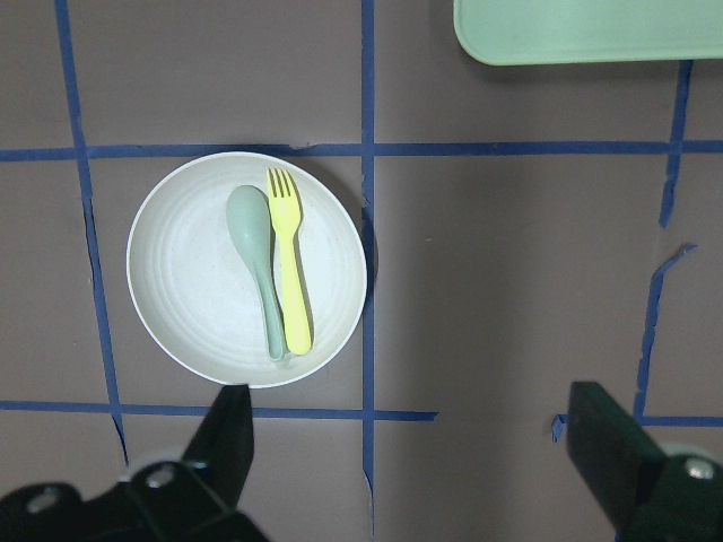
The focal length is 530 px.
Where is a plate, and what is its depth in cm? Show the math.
Location: (193, 294)
Opposite edges: (127, 270), (366, 270)
Apparent span = 366 - 127 = 239 px
Actual span ≈ 19.5 cm
Depth = focal length · actual span / apparent span = 530 · 19.5 / 239 = 43.2 cm
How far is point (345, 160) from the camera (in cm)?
42.6
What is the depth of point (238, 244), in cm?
43.1
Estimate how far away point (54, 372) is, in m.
0.489
